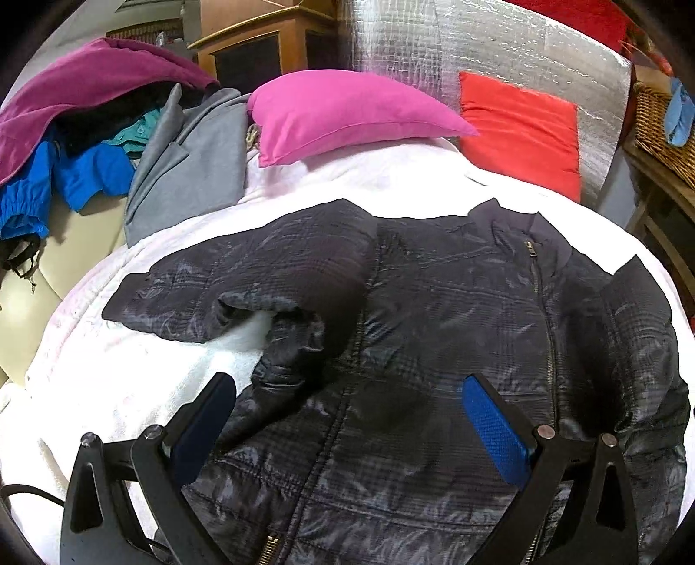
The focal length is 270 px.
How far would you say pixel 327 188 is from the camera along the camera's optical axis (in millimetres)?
452

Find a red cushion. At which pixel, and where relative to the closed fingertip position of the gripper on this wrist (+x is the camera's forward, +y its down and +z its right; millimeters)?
[521, 131], offset (372, -490, 476)

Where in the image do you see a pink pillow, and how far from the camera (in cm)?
[348,115], 33.3 cm

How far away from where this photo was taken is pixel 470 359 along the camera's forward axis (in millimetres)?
196

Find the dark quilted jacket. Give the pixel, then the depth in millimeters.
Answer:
(435, 348), 206 millimeters

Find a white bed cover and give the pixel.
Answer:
[109,383]

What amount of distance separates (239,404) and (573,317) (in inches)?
12.58

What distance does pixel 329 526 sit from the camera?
0.116 metres

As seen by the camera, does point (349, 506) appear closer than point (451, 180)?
Yes

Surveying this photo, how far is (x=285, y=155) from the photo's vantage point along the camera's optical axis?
342 mm

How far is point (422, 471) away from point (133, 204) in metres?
0.596

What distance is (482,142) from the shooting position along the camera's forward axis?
1.777 feet

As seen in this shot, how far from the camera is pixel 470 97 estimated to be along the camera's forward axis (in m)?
0.554

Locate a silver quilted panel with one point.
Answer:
(478,48)

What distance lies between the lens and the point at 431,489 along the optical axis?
128 millimetres

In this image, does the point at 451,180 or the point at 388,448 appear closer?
the point at 388,448

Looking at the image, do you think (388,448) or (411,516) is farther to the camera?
(388,448)

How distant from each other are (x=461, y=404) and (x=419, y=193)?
1.210 ft

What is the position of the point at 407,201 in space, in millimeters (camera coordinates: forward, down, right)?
(406, -157, 97)

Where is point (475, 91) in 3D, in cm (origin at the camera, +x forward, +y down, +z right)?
(53.9, -60.6, 37.8)

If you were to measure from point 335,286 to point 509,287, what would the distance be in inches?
7.67

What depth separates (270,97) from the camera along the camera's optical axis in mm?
356
